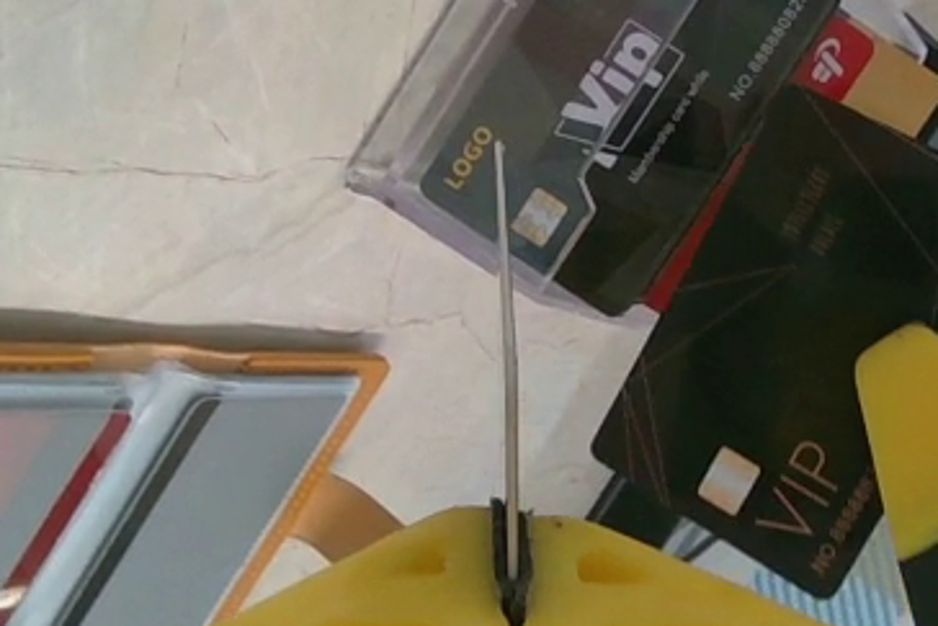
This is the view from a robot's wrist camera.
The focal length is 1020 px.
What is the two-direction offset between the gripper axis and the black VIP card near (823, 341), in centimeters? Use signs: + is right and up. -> 6.0, -4.0
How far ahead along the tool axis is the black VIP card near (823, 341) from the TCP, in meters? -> 0.095
